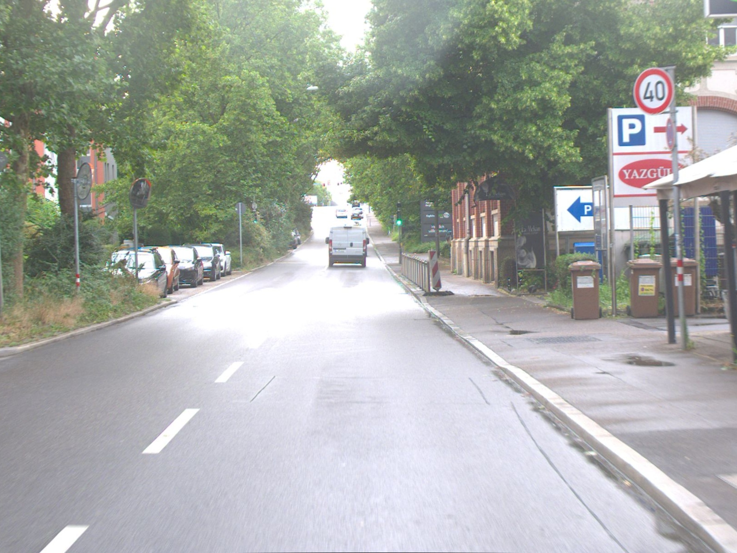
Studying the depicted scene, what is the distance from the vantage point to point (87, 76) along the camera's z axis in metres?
28.5

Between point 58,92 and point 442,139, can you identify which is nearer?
point 58,92

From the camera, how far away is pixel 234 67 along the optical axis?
254 feet

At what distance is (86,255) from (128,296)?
1831mm

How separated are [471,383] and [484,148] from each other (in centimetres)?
2261

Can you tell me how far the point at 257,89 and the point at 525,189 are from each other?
3455 cm

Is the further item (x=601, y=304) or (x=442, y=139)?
(x=442, y=139)

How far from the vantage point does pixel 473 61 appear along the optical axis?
38699 millimetres

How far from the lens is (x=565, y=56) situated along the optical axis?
38473mm

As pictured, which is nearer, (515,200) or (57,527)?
(57,527)

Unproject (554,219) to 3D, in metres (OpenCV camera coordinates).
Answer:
(4.83, -1.47, 41.00)

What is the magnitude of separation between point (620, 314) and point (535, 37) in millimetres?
13938

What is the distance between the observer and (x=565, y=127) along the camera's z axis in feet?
123

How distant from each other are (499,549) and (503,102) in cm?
3111

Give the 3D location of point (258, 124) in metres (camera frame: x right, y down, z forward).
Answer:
(-5.22, -7.16, 75.06)

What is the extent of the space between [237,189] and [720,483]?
6830 cm

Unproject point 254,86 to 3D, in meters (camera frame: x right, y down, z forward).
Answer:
(-5.51, -9.06, 75.96)

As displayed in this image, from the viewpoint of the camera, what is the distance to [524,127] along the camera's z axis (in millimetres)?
37948

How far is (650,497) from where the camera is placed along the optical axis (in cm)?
989

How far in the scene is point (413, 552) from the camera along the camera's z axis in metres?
7.93

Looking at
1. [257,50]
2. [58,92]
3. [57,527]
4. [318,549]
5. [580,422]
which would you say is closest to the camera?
[318,549]

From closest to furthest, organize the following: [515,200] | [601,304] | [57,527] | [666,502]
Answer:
[57,527], [666,502], [601,304], [515,200]

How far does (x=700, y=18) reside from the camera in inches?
1506
